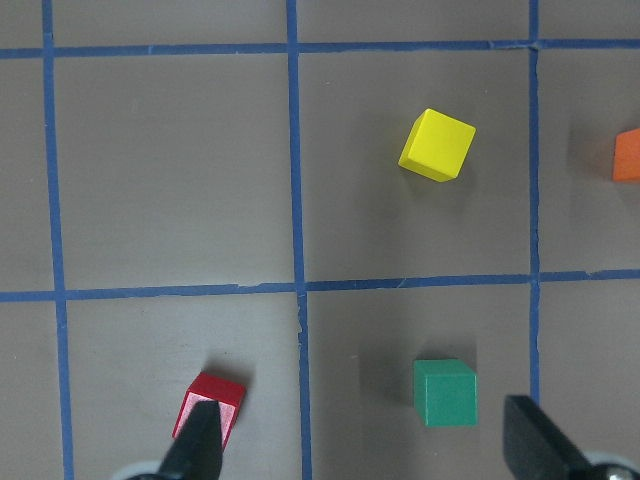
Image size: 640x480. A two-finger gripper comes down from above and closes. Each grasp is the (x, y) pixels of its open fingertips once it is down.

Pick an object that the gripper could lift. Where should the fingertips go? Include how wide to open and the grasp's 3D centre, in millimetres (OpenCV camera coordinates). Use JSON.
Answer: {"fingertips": [[399, 134], [466, 163]], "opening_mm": 72, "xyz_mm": [106, -88, 452]}

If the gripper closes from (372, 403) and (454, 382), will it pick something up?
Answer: No

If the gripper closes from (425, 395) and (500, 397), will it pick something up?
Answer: No

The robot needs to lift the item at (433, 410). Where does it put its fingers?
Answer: [[442, 430], [445, 346]]

